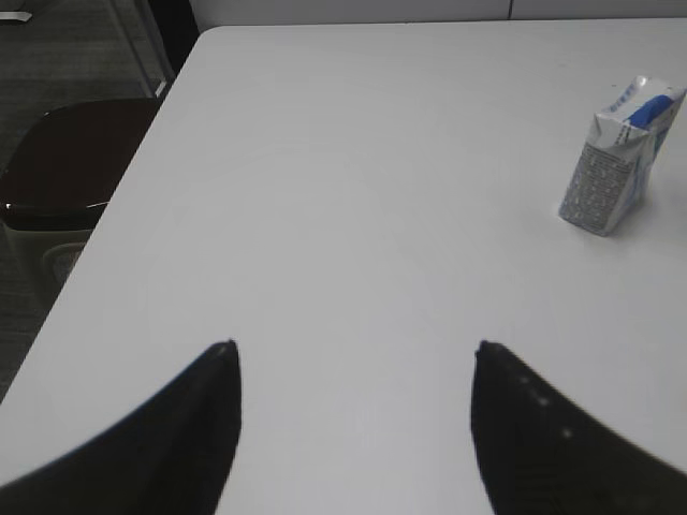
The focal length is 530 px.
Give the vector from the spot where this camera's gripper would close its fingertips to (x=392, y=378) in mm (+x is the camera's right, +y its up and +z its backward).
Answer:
(28, -57, -228)

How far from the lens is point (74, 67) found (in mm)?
1935

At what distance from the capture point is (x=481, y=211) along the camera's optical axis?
1.440ft

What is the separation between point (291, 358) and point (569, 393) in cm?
18.1

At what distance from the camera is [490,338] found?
363mm

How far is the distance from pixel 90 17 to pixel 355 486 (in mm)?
2385

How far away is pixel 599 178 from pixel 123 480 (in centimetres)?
37.8

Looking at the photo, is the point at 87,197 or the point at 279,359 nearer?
the point at 279,359

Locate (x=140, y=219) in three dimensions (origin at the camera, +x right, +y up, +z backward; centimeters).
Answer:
(-17.7, 2.0, -45.4)

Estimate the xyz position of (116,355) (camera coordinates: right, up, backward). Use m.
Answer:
(-0.161, -0.079, -0.371)

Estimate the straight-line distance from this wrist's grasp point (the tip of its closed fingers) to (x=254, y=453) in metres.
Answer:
0.232

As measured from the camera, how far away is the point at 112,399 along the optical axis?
0.350 m

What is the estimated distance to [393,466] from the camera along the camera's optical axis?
1.026ft

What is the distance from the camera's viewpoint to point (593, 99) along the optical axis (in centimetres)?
52.8

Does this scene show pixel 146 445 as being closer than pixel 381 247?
Yes

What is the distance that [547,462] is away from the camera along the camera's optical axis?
0.079 metres

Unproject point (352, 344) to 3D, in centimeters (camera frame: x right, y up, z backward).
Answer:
(0.4, -7.1, -36.6)

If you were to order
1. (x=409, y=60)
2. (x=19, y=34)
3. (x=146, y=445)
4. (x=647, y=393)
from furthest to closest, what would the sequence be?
(x=19, y=34) → (x=409, y=60) → (x=647, y=393) → (x=146, y=445)

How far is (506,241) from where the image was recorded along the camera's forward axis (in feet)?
1.366

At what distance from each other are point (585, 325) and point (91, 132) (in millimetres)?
730

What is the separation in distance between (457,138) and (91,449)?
0.465 metres

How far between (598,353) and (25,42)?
237.5cm

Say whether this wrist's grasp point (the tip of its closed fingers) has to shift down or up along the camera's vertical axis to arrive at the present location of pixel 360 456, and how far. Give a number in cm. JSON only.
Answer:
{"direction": "down", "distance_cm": 9.6}

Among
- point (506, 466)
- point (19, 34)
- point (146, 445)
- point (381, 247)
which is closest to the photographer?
point (146, 445)

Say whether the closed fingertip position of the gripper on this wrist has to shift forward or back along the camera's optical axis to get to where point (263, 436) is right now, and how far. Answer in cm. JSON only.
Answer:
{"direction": "forward", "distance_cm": 20.9}

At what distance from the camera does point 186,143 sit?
518mm

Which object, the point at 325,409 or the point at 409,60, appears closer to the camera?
the point at 325,409
